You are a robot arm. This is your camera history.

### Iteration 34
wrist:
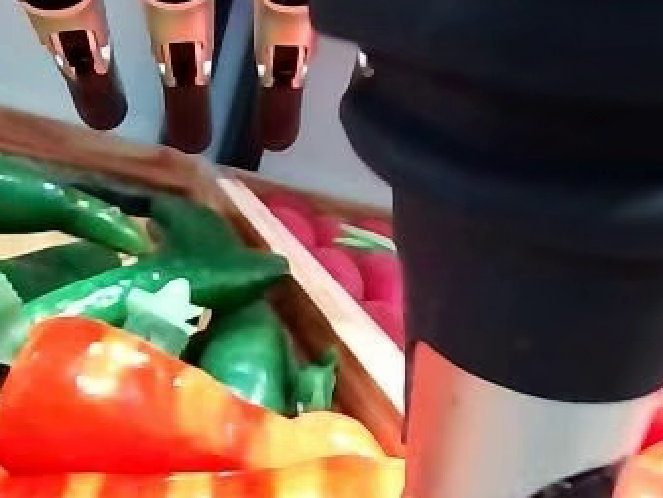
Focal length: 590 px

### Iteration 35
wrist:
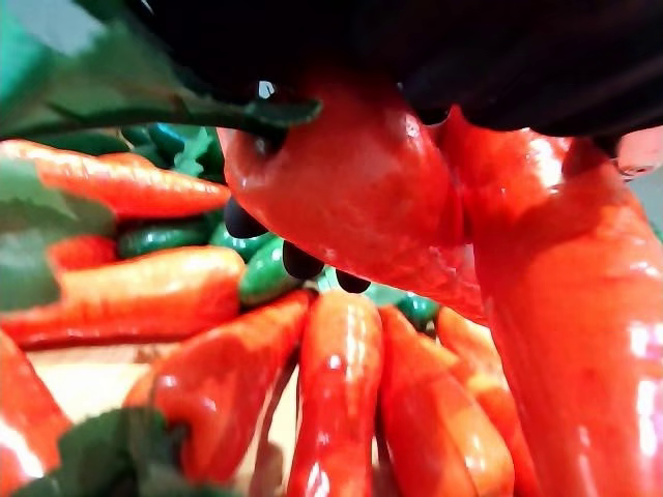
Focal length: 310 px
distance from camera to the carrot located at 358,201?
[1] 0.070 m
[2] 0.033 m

1

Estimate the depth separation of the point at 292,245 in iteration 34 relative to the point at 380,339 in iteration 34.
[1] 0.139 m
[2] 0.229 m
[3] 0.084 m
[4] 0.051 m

3

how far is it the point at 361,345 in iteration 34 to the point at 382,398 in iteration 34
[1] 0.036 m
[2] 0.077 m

1

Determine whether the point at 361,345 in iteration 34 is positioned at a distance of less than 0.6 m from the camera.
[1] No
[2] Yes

2

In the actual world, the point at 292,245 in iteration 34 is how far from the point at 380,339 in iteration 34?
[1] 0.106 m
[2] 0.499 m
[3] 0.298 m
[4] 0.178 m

1

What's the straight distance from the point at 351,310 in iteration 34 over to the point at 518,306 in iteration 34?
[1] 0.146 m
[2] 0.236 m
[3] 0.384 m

2

